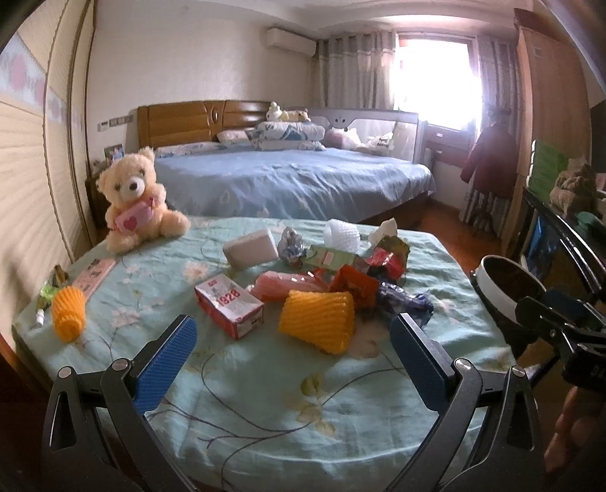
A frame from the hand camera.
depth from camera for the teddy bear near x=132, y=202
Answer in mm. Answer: approx. 391 mm
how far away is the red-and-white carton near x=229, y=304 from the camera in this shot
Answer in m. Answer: approx. 0.270 m
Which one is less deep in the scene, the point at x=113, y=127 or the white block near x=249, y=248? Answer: the white block near x=249, y=248
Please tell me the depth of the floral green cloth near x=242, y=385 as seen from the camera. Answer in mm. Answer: approx. 201 mm
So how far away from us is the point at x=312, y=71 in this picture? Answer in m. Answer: approx. 2.881 m
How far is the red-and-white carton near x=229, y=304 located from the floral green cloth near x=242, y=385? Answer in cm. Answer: approx. 10.1 cm
